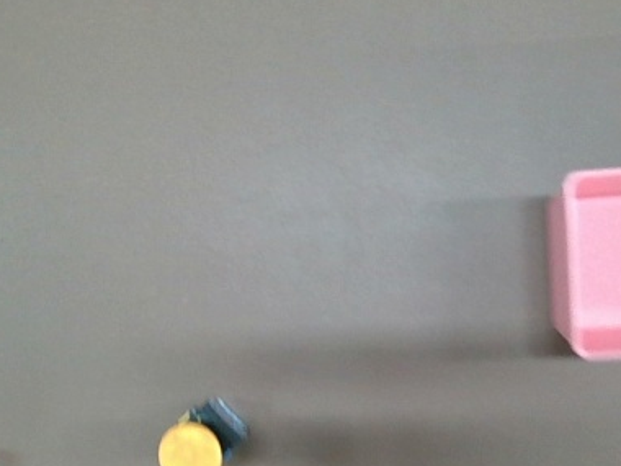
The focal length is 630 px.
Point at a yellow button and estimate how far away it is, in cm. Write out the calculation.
Position in the image: (190, 447)
Opposite edges: (159, 456), (221, 456)
Apparent span = 221 − 159 = 62 px
True span ≈ 3.8 cm
Distance from the camera = focal length × true span ÷ apparent span = 630 × 3.8 ÷ 62 = 38.6 cm
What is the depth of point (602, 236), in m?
0.430
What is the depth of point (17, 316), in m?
0.467
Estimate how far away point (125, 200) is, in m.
0.457
